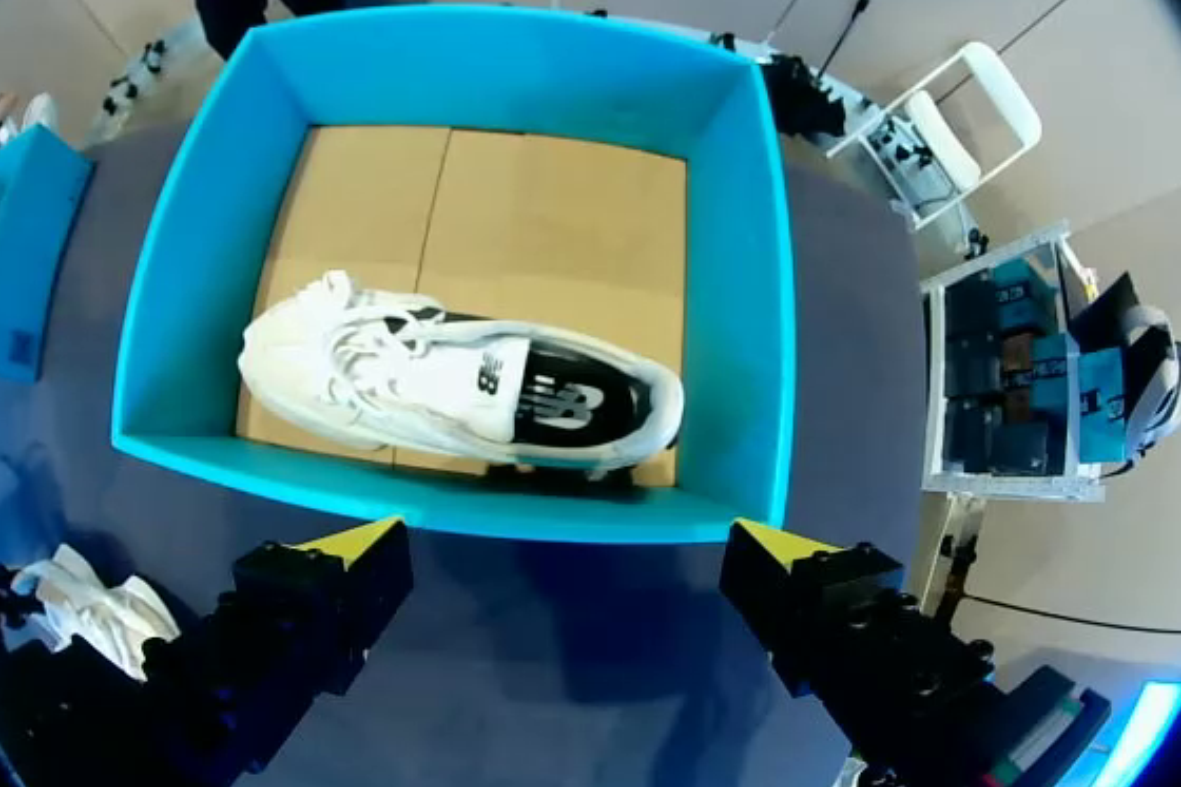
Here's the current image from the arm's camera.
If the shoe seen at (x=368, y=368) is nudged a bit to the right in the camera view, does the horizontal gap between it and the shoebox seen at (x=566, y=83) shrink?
yes
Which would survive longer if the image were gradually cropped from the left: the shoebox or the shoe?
the shoebox
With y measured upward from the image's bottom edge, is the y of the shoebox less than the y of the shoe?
no
